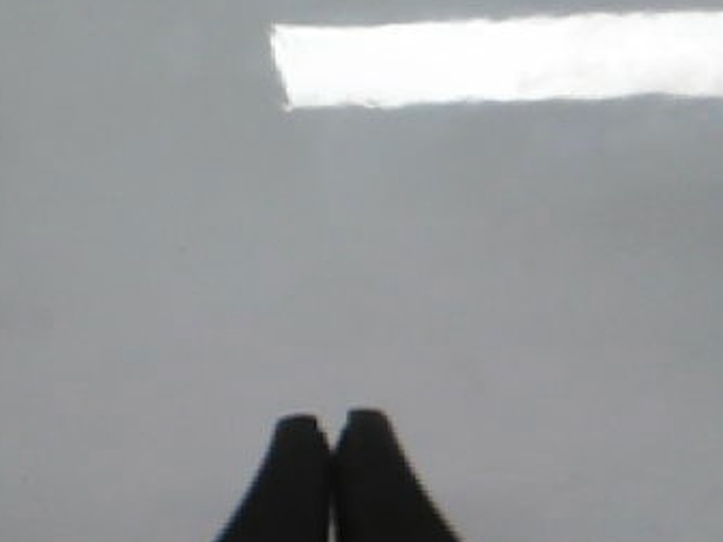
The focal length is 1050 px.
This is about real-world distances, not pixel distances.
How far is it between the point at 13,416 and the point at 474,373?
127 mm

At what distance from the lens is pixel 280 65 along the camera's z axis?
31.9cm

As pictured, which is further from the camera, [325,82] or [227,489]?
[325,82]

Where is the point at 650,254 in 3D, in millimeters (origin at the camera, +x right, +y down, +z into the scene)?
(79, -5, 290)

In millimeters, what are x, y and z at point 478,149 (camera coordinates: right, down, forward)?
(34, -35, 304)

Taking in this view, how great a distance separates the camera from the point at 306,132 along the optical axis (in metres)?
0.31

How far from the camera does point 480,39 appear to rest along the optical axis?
315 mm

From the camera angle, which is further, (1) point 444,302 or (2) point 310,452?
(1) point 444,302

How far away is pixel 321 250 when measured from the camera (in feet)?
0.98

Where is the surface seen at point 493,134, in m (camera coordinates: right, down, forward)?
(0.039, -0.040, 0.305)

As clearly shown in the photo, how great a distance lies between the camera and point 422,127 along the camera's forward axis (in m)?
0.31

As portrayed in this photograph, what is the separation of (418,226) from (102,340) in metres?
0.10

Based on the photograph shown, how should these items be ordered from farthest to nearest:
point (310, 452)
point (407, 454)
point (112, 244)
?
point (112, 244), point (407, 454), point (310, 452)

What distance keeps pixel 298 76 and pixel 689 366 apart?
0.457ft

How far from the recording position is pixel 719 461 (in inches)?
10.69

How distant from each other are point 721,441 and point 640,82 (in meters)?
0.10

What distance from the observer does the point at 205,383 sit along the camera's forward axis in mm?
291

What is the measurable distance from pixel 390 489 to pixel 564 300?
198 mm

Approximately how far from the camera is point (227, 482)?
0.925ft

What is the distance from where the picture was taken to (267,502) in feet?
0.31

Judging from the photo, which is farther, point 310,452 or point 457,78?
point 457,78

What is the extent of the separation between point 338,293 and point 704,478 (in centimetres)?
10.5

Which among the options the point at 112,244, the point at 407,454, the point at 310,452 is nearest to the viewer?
the point at 310,452
